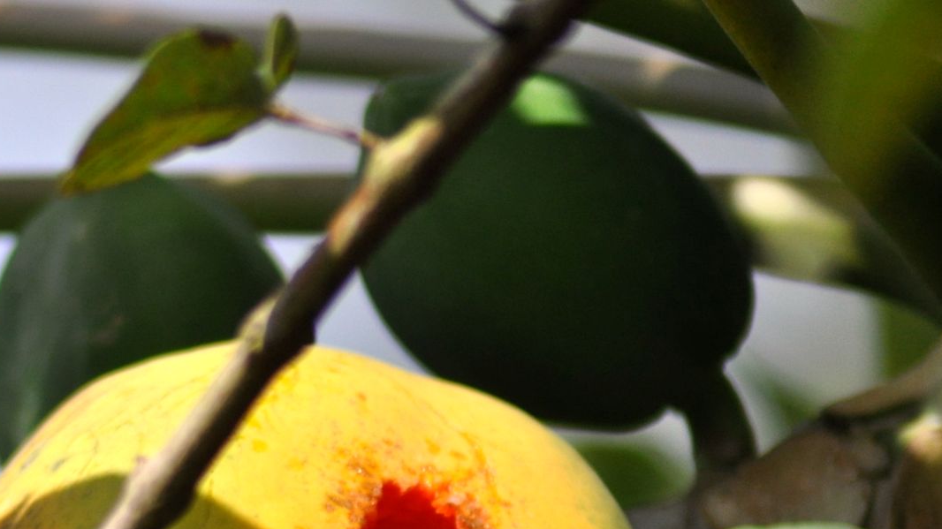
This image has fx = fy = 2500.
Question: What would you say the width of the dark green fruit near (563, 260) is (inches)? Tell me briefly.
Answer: Probably around 3.5 in.

